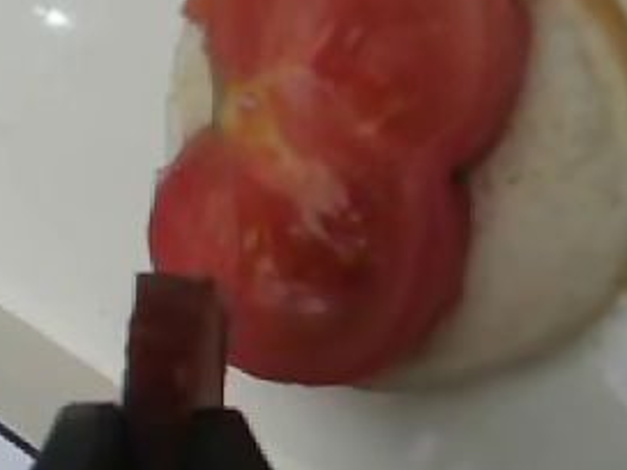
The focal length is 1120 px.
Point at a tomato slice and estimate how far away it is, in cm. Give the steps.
Position in the image: (330, 266)
Endpoints: (149, 241), (459, 290)
Size in pixels = sqrt((459 - 149)**2 + (290 - 241)**2) = 314 px
Real size ~ 5.6 cm
Distance from the camera = focal length * real size / size in pixels = 1120 * 5.6 / 314 = 20.0 cm
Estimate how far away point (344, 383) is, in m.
0.19
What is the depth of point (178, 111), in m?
0.21
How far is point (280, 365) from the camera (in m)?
0.20
